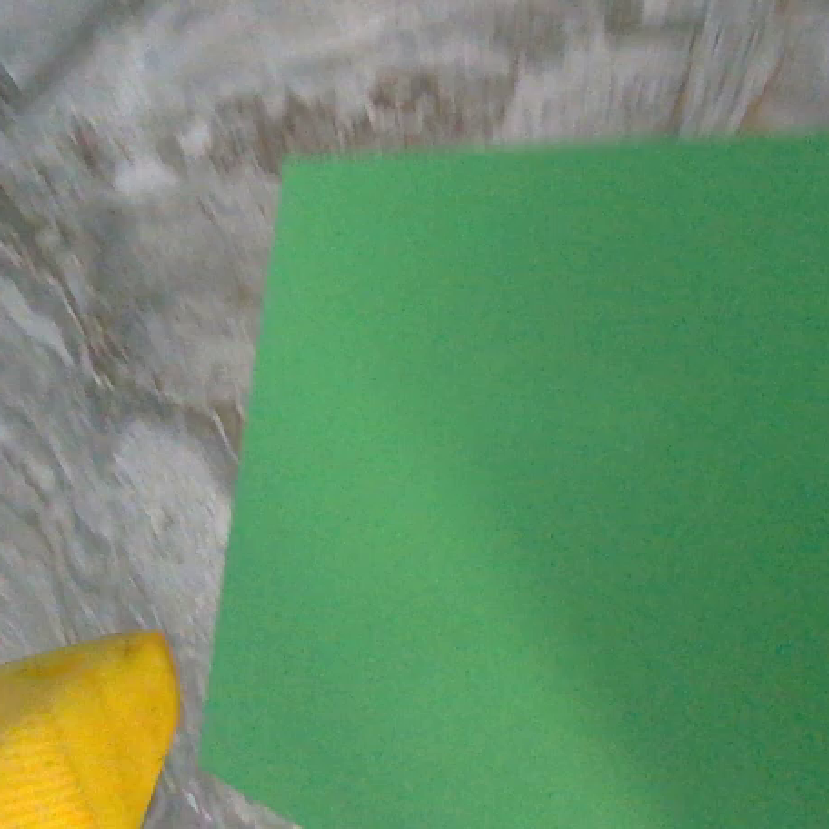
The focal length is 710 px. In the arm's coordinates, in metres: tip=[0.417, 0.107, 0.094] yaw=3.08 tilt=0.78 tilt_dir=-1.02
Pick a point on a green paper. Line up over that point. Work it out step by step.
Green paper: pixel (613, 433)
Going straight down, the gripper lands at: (686, 600)
Error right in the picture ≈ -0.014 m
Error up in the picture ≈ 0.038 m
Picture right, in the arm's axes = (cos(yaw), sin(yaw)) = (cos(3.08), sin(3.08)) = (-0.998, 0.062)
Picture up, in the arm's axes = (-sin(yaw), cos(yaw)) = (-0.062, -0.998)
Move = error right × picture right + error up × picture up = -0.014 × (-0.998, 0.062) + 0.038 × (-0.062, -0.998) = (0.012, -0.039) m
New position = tip + move = (0.417, 0.107) + (0.012, -0.039) = (0.429, 0.068) m
Distance to move = √(0.012² + (-0.039)²) = 0.041 m
Lined up before the move (within 0.02 m)? 0.041 ≥ 0.02, so no
